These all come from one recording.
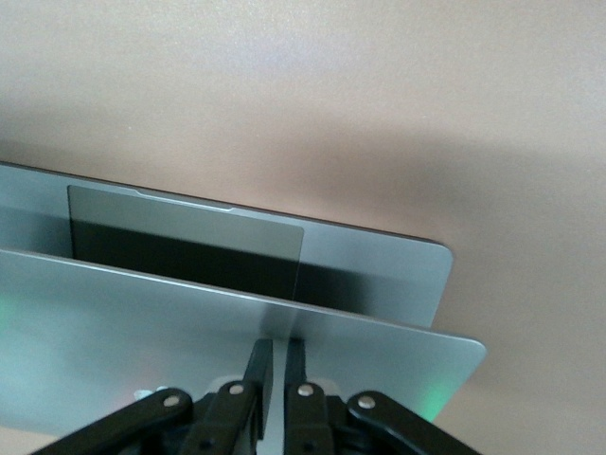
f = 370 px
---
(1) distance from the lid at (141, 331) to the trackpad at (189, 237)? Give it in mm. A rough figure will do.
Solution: I get 63 millimeters.
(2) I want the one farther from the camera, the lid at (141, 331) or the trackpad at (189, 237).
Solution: That would be the trackpad.
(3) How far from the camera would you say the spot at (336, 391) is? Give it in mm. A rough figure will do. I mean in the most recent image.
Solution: Close to 165 millimeters.
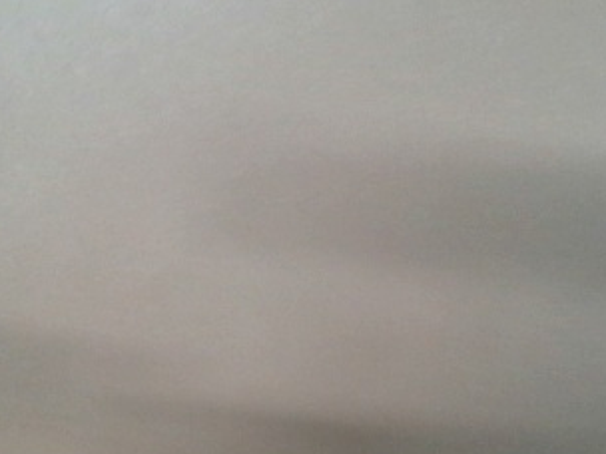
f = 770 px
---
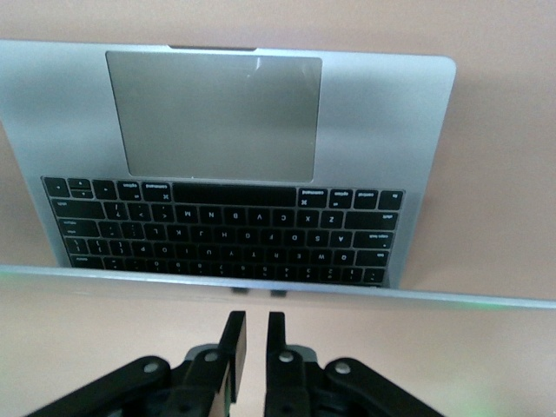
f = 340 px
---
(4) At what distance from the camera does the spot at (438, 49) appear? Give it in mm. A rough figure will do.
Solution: Looks like 210 millimeters.
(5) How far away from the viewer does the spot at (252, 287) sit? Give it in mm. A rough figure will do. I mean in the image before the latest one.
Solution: 258 millimeters.
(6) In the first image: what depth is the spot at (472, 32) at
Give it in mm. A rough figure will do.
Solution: The spot at (472, 32) sits about 170 millimeters away.
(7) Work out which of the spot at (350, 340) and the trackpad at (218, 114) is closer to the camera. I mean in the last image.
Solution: the trackpad at (218, 114)
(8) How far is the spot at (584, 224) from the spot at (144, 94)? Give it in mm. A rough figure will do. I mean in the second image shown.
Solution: Approximately 145 millimeters.
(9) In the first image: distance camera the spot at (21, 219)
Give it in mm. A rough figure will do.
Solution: The camera is 215 millimeters from the spot at (21, 219).
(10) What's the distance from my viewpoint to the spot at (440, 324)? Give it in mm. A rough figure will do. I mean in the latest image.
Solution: About 330 millimeters.
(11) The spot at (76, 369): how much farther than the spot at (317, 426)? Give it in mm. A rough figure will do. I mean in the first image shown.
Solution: About 88 millimeters further away.
